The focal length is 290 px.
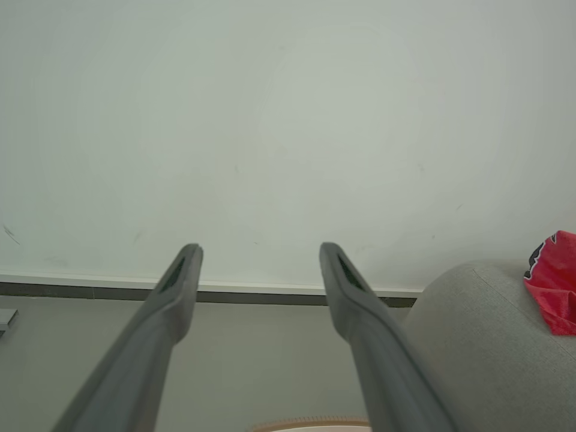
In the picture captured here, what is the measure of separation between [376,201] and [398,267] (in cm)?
24.9

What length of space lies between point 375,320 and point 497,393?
0.538 m

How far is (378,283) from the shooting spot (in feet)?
2.913

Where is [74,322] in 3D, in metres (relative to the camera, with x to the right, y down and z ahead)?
(-0.491, 0.246, 0.605)

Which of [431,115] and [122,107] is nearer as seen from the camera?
[122,107]

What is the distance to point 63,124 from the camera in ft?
1.626

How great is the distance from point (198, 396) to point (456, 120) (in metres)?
0.803

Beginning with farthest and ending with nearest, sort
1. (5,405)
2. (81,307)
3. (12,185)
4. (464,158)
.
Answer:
(464,158) → (81,307) → (12,185) → (5,405)

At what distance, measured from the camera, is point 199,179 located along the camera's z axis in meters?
0.607

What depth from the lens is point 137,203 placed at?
596 mm

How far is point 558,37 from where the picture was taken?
0.656m

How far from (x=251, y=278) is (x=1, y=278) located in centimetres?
59.0

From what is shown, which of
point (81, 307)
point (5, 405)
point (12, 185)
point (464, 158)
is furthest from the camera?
point (464, 158)

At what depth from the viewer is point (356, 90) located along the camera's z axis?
1.988 feet

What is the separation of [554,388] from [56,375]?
0.814m

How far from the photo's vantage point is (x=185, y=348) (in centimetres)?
63.0

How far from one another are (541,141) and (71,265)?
117.6cm

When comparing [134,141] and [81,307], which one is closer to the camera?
[134,141]

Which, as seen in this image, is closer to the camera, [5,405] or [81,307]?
[5,405]

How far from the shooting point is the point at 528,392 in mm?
420

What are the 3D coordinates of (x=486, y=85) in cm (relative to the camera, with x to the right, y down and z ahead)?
(42.1, -27.8, 66.8)

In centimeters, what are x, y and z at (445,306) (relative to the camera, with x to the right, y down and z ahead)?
(29.8, 17.3, 57.8)

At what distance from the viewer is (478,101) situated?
0.681 meters
